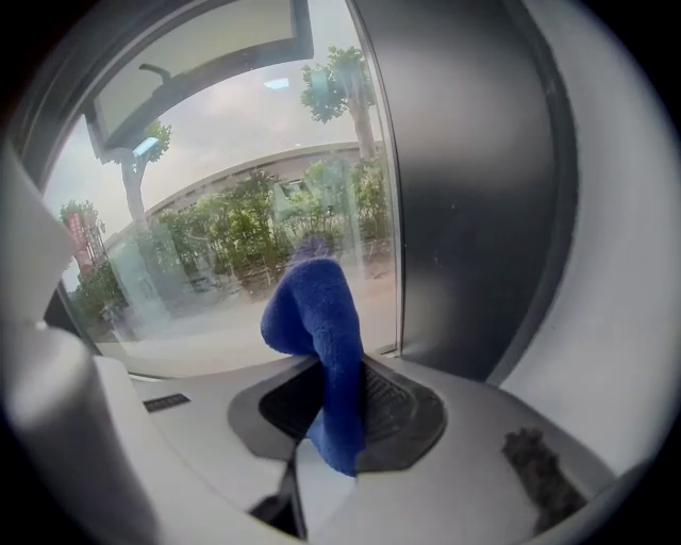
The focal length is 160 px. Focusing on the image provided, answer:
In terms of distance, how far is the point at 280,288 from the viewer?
0.333 feet

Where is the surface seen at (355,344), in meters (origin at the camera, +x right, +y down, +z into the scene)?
(0.008, 0.040, 0.086)

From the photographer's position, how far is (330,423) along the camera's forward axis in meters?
0.082

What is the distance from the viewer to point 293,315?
101 millimetres

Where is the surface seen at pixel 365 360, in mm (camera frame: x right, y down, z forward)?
(13, 50, 85)

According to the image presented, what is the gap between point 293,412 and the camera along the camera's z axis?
6.6 cm

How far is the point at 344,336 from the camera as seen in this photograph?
0.283 ft

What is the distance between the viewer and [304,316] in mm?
97

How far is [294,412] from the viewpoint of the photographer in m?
0.066

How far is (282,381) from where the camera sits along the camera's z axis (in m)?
0.065

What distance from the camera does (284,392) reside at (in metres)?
0.063

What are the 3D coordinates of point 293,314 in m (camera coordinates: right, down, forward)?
(-0.033, 0.027, 0.101)
